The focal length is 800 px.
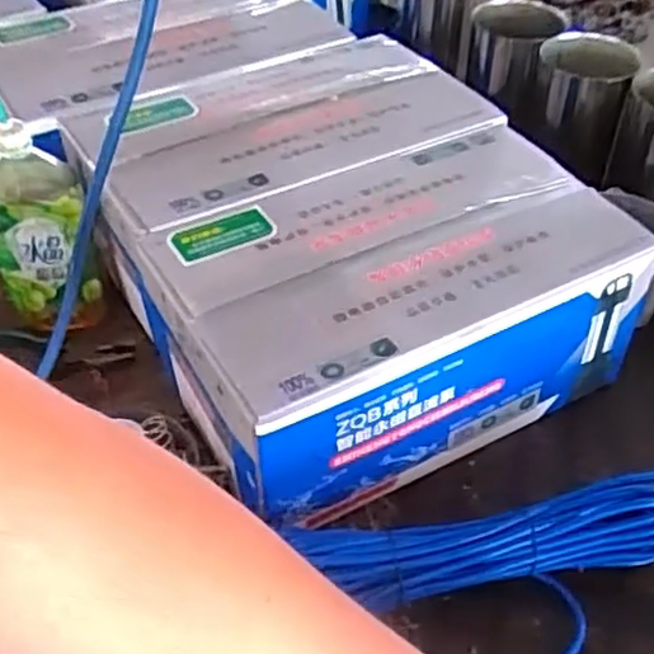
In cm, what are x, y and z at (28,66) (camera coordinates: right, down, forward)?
(-33.8, -29.2, 96.6)

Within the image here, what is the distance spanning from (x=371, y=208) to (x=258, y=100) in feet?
0.75

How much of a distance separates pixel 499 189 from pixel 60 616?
0.58m

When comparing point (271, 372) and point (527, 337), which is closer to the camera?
point (271, 372)

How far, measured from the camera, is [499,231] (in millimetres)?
695

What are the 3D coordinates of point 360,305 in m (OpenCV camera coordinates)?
(0.026, -0.016, 0.631)

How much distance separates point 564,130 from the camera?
1071mm

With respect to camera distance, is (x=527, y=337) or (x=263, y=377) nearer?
(x=263, y=377)

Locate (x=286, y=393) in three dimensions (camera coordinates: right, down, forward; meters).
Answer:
(-0.029, 0.047, 0.565)

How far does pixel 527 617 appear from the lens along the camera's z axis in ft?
2.00

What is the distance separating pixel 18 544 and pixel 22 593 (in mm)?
20

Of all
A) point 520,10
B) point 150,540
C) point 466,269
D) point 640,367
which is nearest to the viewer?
point 150,540

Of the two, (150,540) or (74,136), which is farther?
(74,136)

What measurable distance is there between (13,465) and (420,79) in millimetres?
740

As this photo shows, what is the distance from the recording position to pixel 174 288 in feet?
2.17

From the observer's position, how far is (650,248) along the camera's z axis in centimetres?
69.2

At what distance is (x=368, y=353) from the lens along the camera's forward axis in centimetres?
59.0

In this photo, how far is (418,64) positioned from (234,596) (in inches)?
29.18

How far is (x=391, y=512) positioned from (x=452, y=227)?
0.26 m

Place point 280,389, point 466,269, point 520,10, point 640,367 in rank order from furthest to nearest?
1. point 520,10
2. point 640,367
3. point 466,269
4. point 280,389

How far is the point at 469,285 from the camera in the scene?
650 millimetres

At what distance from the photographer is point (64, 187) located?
2.629 ft

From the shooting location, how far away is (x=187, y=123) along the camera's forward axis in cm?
83.6
